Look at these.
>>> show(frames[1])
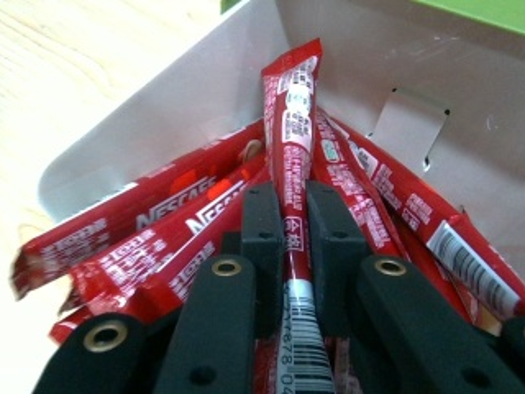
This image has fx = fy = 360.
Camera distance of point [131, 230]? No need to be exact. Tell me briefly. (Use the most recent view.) Maybe 4 in.
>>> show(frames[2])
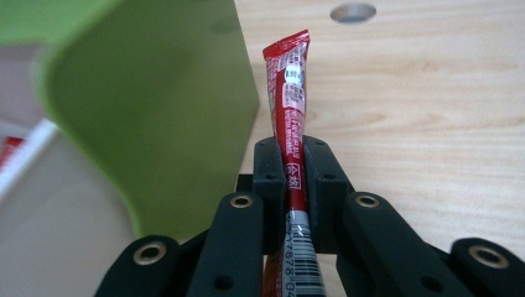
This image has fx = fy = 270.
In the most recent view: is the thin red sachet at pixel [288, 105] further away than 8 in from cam No
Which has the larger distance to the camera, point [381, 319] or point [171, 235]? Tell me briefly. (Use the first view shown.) I'd go with point [171, 235].
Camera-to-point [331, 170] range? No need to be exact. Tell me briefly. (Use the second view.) I'd say 3 in.
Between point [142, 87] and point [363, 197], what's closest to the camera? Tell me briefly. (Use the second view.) That's point [363, 197].
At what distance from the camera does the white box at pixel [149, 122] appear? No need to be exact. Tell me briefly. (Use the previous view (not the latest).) Maybe 5 in.
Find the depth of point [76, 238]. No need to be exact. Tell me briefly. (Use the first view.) Around 4 in.
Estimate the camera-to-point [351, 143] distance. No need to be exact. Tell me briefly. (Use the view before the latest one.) That's 6 in.
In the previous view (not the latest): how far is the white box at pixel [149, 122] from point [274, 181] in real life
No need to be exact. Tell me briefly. approx 2 in
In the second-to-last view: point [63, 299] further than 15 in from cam No
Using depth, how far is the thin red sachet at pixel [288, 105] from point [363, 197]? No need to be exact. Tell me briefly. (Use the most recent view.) ~2 in
